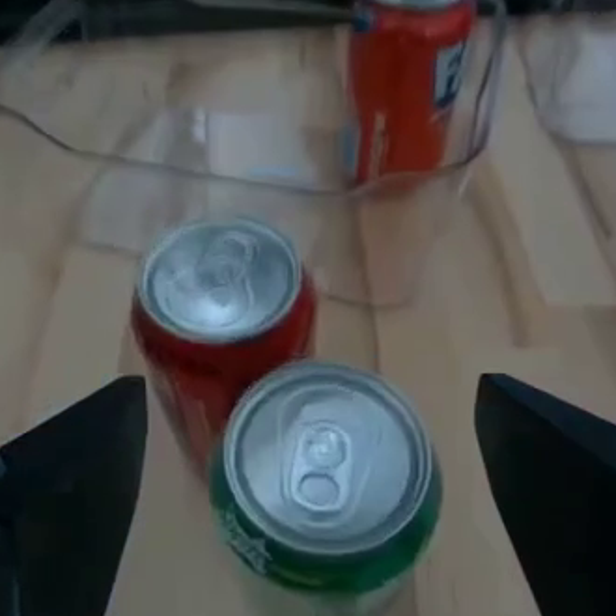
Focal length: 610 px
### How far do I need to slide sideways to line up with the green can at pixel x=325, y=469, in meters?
0.011 meters to the right

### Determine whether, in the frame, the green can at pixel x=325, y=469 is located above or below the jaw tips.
below

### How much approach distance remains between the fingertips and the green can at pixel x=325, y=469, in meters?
~0.037 meters

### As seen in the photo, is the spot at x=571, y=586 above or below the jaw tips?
below

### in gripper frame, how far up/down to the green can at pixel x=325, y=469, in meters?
0.042 meters down

